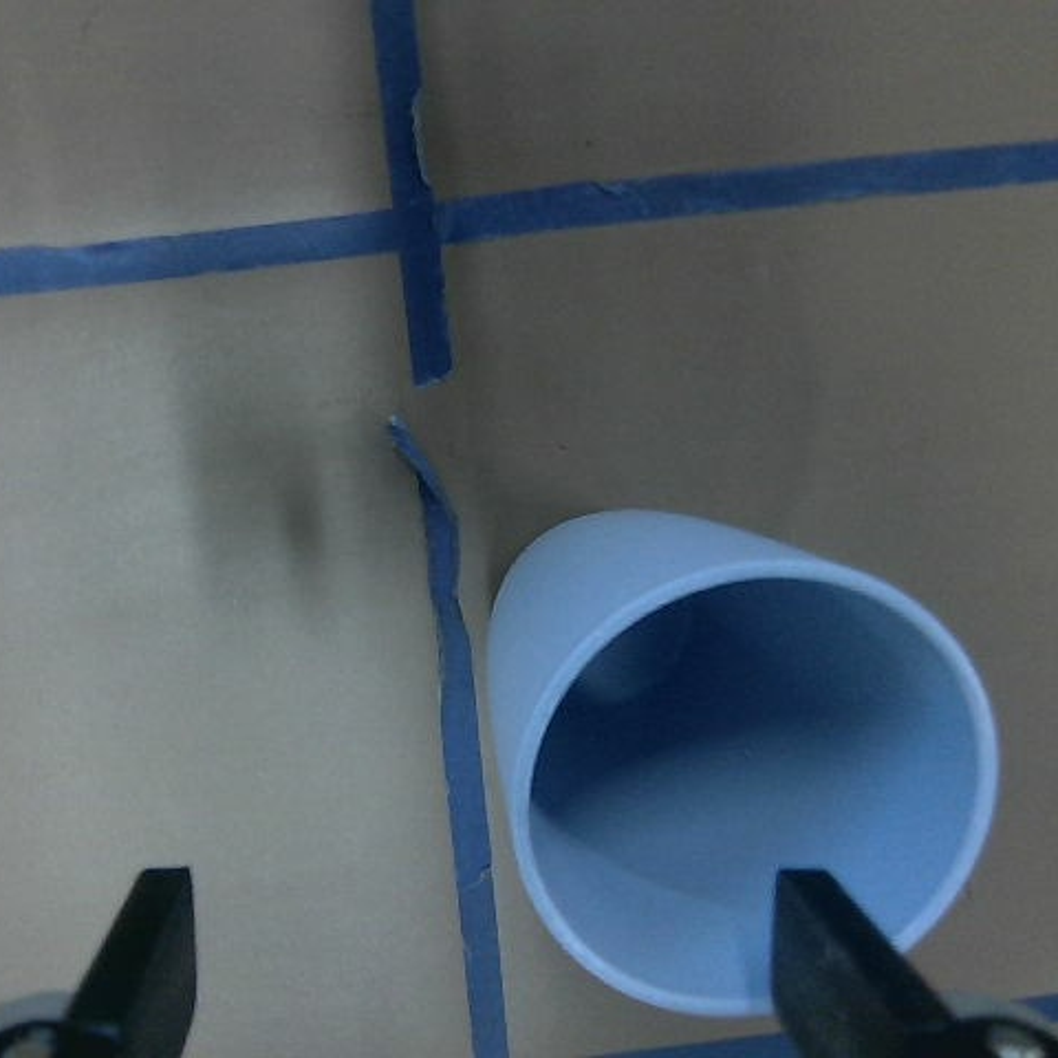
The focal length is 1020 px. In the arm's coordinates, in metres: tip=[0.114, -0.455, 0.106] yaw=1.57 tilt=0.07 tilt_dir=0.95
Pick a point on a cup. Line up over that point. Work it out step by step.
Cup: pixel (724, 706)
Where the gripper would land: (424, 687)
Error right in the image ≈ 0.071 m
Error up in the image ≈ 0.001 m
Image right, in the arm's axes = (cos(yaw), sin(yaw)) = (cos(1.57), sin(1.57)) = (0.001, 1.000)
Image up, in the arm's axes = (-sin(yaw), cos(yaw)) = (-1.000, 0.001)
Move = error right × image right + error up × image up = 0.071 × (0.001, 1.000) + 0.001 × (-1.000, 0.001) = (-0.001, 0.071) m
New position = tip + move = (0.114, -0.455) + (-0.001, 0.071) = (0.113, -0.384) m
Distance to move = √((-0.001)² + 0.071²) = 0.071 m
Lined up before the move (within 0.02 m)? 0.071 ≥ 0.02, so no
